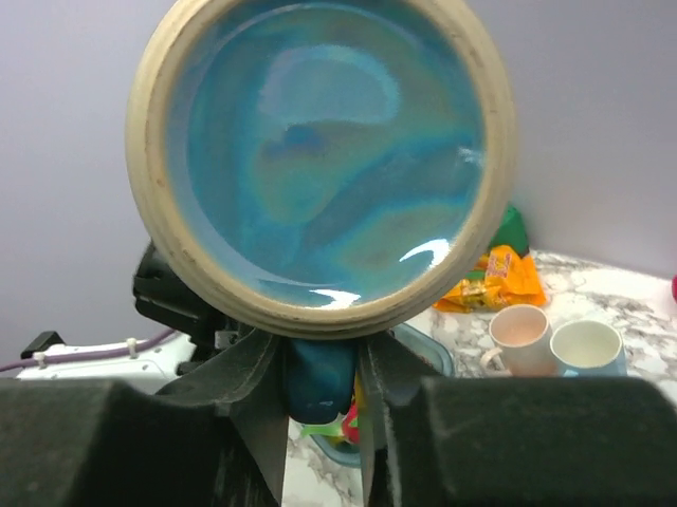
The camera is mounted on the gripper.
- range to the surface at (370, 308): 0.090 meters
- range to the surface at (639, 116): 0.560 meters
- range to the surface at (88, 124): 0.646 meters
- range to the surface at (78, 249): 0.725 meters
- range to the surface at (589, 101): 0.602 meters
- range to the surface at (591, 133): 0.630 meters
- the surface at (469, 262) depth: 0.091 meters
